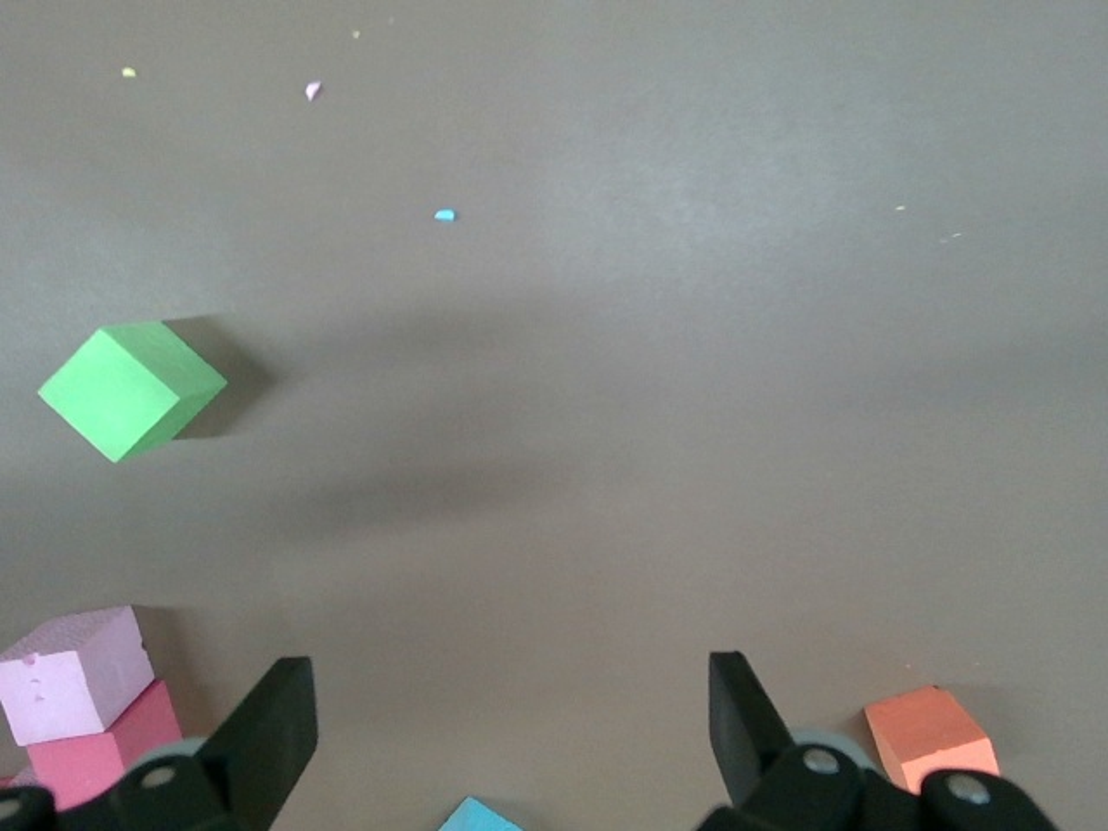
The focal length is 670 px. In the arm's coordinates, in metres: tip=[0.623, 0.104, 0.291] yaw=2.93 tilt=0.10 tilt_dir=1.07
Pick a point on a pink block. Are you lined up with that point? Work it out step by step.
Pink block: at (78, 670)
Spot straight below the gripper: (550, 413)
Gap right in the picture ≈ -0.305 m
Gap up in the picture ≈ -0.156 m
Picture right, in the arm's axes = (cos(yaw), sin(yaw)) = (cos(2.93), sin(2.93)) = (-0.978, 0.210)
Picture up, in the arm's axes = (-sin(yaw), cos(yaw)) = (-0.210, -0.978)
Move = gap right × picture right + gap up × picture up = -0.305 × (-0.978, 0.210) + (-0.156) × (-0.210, -0.978) = (0.331, 0.089) m
Target = tip + move = (0.623, 0.104) + (0.331, 0.089) = (0.954, 0.193) m
Length of the move = √(0.331² + 0.089²) = 0.343 m
Lined up (within 0.02 m)? 0.343 ≥ 0.02, so no
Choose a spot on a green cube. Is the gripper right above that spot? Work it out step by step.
Green cube: at (128, 390)
Spot straight below the gripper: (550, 413)
Gap right in the picture ≈ -0.242 m
Gap up in the picture ≈ 0.029 m
Picture right, in the arm's axes = (cos(yaw), sin(yaw)) = (cos(2.93), sin(2.93)) = (-0.978, 0.210)
Picture up, in the arm's axes = (-sin(yaw), cos(yaw)) = (-0.210, -0.978)
Move = gap right × picture right + gap up × picture up = -0.242 × (-0.978, 0.210) + 0.029 × (-0.210, -0.978) = (0.231, -0.079) m
Target = tip + move = (0.623, 0.104) + (0.231, -0.079) = (0.854, 0.025) m
Length of the move = √(0.231² + (-0.079)²) = 0.244 m
Lined up (within 0.02 m)? 0.244 ≥ 0.02, so no
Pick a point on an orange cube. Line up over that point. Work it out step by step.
Orange cube: at (925, 734)
Spot straight below the gripper: (550, 413)
Gap right in the picture ≈ 0.258 m
Gap up in the picture ≈ -0.220 m
Picture right, in the arm's axes = (cos(yaw), sin(yaw)) = (cos(2.93), sin(2.93)) = (-0.978, 0.210)
Picture up, in the arm's axes = (-sin(yaw), cos(yaw)) = (-0.210, -0.978)
Move = gap right × picture right + gap up × picture up = 0.258 × (-0.978, 0.210) + (-0.220) × (-0.210, -0.978) = (-0.206, 0.269) m
Target = tip + move = (0.623, 0.104) + (-0.206, 0.269) = (0.417, 0.373) m
Length of the move = √((-0.206)² + 0.269²) = 0.339 m
Already lined up (within 0.02 m)? 0.339 ≥ 0.02, so no
